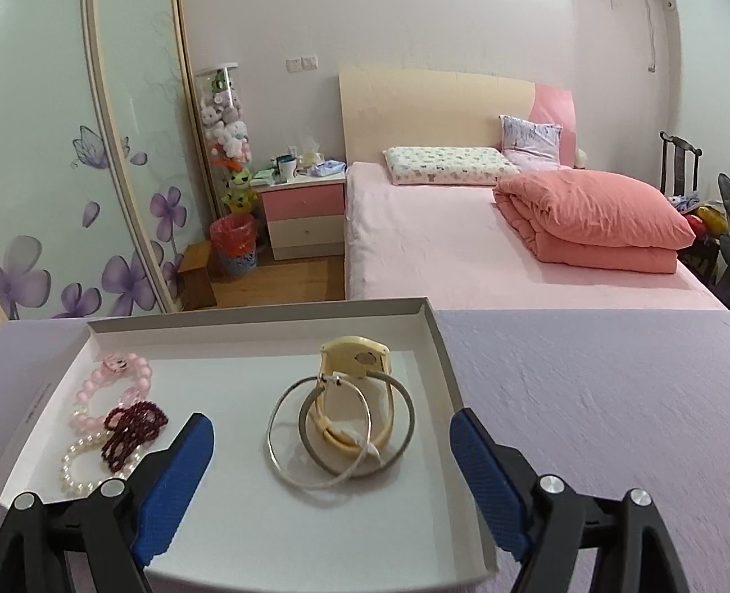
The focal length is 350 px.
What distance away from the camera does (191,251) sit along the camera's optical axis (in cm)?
165.7

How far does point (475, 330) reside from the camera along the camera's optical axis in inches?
11.35

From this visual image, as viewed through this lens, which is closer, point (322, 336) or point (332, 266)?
point (322, 336)

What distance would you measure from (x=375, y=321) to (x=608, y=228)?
0.976m

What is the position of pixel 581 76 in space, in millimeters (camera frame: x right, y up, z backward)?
(1465, 1470, -1608)

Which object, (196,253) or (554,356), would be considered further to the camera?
(196,253)

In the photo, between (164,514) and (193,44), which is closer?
(164,514)

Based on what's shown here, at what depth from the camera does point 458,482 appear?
17.0 centimetres

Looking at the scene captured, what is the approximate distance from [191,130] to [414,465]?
215.1 cm

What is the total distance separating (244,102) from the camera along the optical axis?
5.678ft

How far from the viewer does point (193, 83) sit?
5.161 feet

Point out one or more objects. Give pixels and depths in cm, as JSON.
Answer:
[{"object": "tabletop", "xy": [615, 407], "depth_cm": 20.6}, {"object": "tray", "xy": [438, 340], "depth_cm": 23.8}]

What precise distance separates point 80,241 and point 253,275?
99.3 centimetres

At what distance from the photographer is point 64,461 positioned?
159mm

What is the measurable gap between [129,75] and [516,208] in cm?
174.4

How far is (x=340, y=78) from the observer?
166.2 centimetres

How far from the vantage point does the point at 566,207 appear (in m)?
0.883

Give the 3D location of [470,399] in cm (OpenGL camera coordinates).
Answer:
(7.5, -7.0, -22.8)
